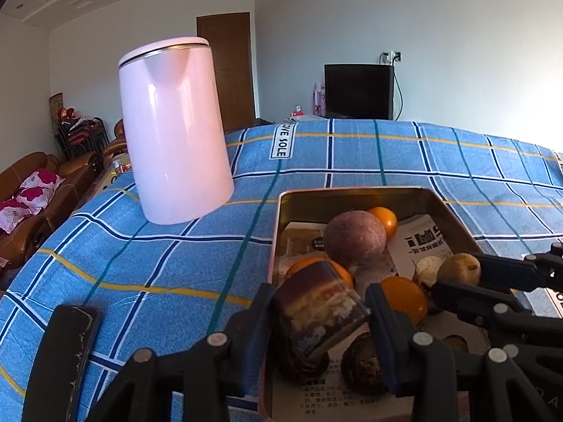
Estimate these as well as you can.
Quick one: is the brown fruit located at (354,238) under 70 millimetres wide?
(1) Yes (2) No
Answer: 1
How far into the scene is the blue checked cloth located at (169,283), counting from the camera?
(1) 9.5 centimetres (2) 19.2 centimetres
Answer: 2
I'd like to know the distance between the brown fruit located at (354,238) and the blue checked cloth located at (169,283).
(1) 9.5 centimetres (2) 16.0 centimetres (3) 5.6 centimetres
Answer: 2
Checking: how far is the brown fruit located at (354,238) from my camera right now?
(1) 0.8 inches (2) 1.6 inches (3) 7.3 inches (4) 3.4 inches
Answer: 3
